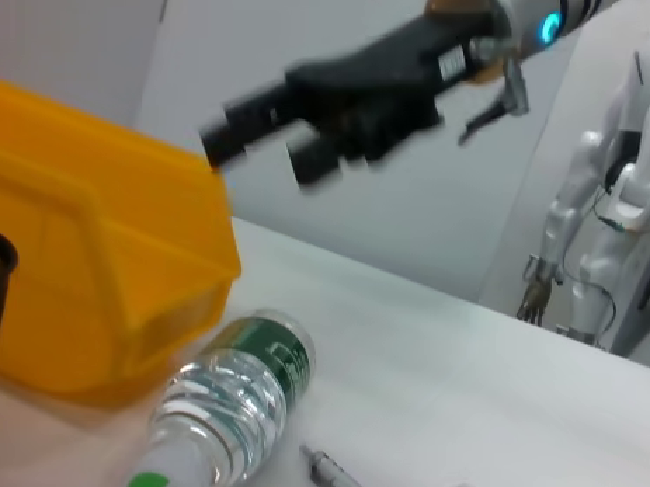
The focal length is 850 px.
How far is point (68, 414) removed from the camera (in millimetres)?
442

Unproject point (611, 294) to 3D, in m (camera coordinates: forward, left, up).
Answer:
(1.881, -0.622, -0.110)

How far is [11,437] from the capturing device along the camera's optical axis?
0.408 metres

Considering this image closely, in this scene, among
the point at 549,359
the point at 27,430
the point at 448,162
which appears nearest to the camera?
the point at 27,430

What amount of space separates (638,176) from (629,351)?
0.470 m

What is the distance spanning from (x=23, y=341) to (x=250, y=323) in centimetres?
11.9

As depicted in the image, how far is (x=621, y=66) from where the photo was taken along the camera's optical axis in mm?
2446

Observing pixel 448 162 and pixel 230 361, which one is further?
pixel 448 162

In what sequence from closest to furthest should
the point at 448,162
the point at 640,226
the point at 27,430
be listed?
1. the point at 27,430
2. the point at 448,162
3. the point at 640,226

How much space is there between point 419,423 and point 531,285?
199.2 centimetres

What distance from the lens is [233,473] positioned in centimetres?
38.2

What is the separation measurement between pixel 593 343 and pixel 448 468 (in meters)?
1.520

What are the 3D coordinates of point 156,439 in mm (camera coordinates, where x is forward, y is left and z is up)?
(368, 72, -85)

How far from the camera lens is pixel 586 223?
91.33 inches

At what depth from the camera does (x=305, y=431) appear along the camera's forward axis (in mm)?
501

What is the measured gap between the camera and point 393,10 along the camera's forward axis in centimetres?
83.3

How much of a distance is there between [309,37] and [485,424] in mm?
443

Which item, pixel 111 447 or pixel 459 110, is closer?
pixel 111 447

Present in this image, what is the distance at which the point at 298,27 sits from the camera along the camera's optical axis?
0.855 metres

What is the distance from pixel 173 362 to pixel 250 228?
343 mm

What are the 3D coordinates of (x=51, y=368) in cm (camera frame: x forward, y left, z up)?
(44.0, 14.1, -6.4)

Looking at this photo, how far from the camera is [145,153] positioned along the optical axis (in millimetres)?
538

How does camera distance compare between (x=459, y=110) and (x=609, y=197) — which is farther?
(x=609, y=197)
